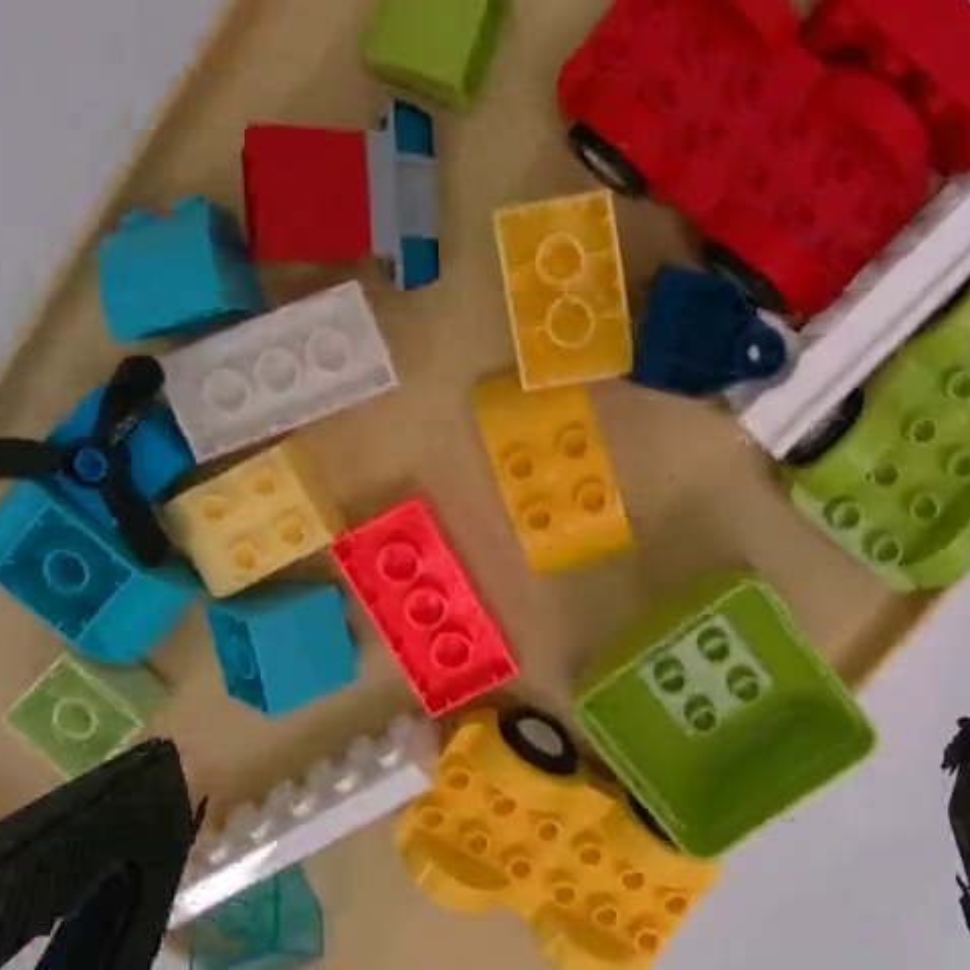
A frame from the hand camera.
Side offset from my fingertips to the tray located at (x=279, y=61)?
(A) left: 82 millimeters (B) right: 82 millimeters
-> A
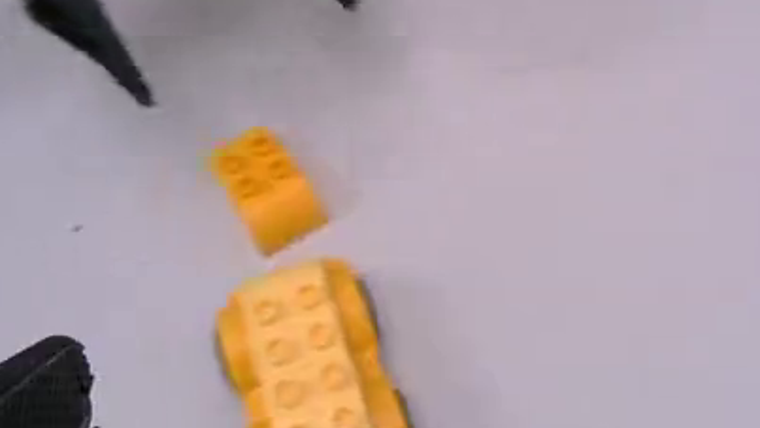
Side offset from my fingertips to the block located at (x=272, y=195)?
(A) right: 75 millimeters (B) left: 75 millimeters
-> B
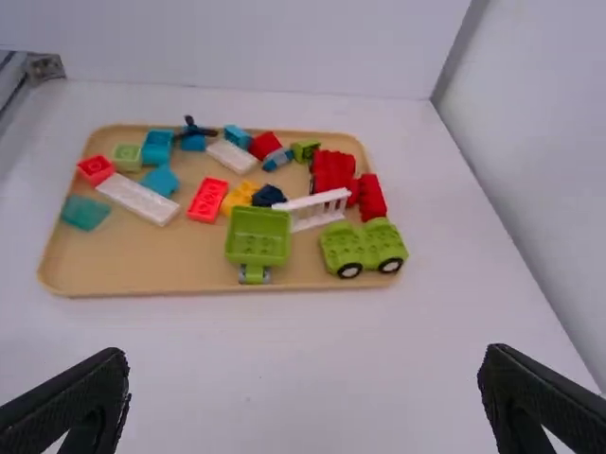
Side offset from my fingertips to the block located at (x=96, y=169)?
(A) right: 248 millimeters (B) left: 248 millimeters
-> B
